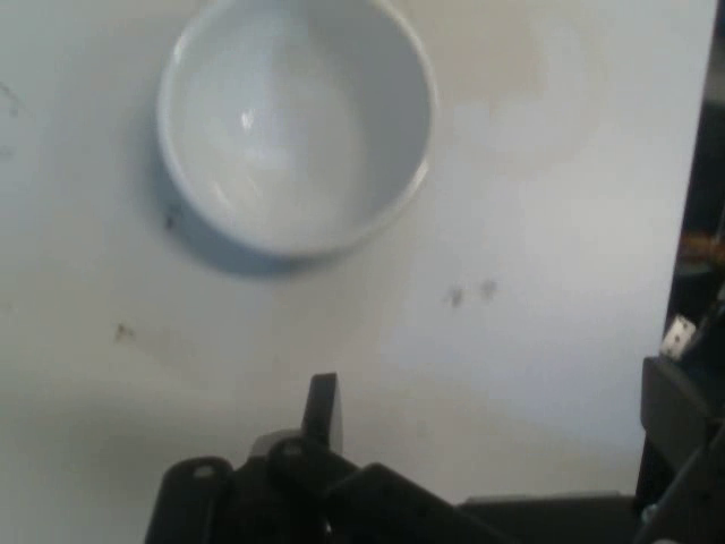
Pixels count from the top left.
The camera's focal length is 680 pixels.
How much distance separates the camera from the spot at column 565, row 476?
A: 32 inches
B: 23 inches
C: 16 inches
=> C: 16 inches
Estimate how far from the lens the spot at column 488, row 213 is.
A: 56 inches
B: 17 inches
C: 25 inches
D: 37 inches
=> B: 17 inches
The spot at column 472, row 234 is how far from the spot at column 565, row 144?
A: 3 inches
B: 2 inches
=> A: 3 inches
